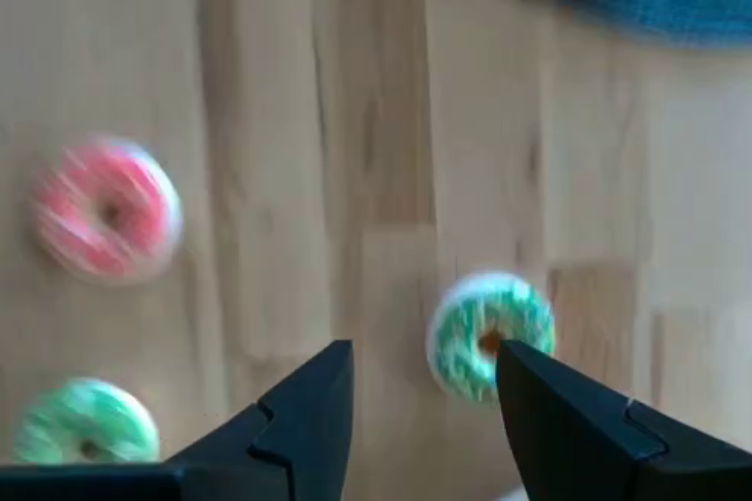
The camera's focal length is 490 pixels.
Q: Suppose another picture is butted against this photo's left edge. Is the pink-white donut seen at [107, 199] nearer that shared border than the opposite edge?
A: yes
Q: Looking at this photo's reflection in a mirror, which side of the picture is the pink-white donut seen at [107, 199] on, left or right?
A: right
